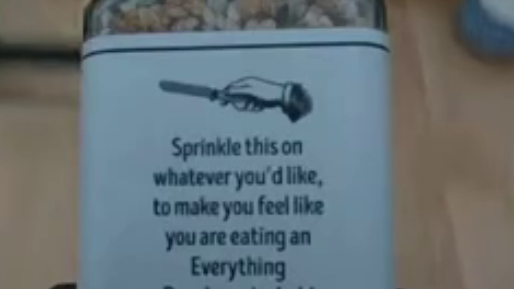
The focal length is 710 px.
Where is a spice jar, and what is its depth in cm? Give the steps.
Position in the image: (232, 128)
Edge pixels: (79, 195), (392, 195)
Apparent size = 392 - 79 = 313 px
Actual size ≈ 4.1 cm
Depth = focal length * actual size / apparent size = 710 * 4.1 / 313 = 9.3 cm
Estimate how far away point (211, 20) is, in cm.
9.5
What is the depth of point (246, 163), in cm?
9.2
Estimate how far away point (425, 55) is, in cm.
47.8
